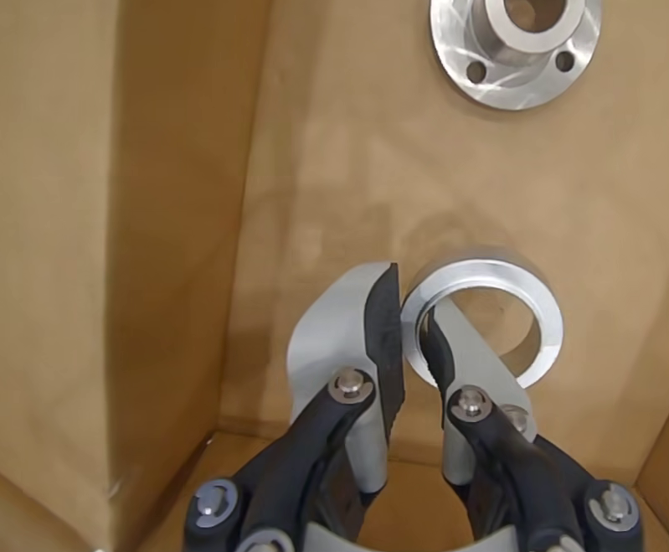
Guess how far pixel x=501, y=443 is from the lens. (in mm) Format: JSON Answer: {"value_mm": 74}
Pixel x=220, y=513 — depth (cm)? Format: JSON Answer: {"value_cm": 7.5}
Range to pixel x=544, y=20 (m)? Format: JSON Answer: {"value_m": 0.128}
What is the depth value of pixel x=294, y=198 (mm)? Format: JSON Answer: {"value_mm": 160}
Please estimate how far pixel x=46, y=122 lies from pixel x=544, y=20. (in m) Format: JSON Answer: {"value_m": 0.147}
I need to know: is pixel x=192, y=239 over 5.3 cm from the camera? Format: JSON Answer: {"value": true}
